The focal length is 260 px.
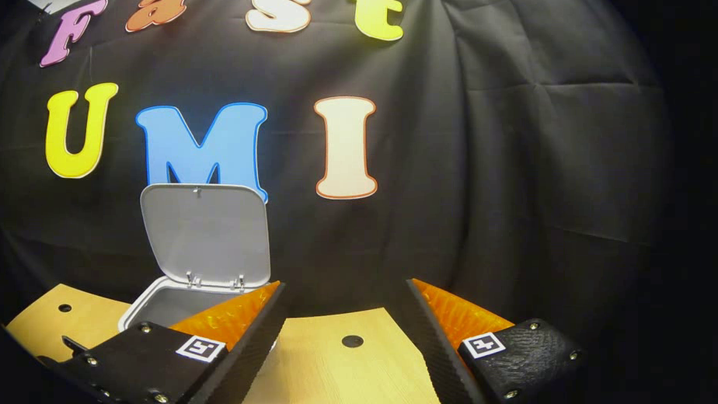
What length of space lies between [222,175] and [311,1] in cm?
66.2

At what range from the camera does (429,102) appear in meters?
0.685

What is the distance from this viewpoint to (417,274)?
0.774 meters

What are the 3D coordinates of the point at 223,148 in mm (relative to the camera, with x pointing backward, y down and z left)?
(-527, -141, 329)

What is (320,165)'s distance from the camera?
0.622m

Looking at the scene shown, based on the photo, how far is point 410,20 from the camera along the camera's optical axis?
0.637 m

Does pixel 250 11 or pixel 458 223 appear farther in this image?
pixel 458 223

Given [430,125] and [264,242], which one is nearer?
[264,242]

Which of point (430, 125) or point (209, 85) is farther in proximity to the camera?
point (430, 125)

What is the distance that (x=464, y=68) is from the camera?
2.285ft

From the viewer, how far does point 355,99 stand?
0.618 m

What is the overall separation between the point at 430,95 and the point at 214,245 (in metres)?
0.728

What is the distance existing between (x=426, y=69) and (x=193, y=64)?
2.299ft

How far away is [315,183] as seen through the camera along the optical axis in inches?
24.68

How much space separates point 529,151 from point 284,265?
30.37 inches

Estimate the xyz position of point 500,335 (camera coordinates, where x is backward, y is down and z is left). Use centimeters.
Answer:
(-7.2, 6.0, -5.5)

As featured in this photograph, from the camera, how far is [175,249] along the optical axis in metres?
0.325
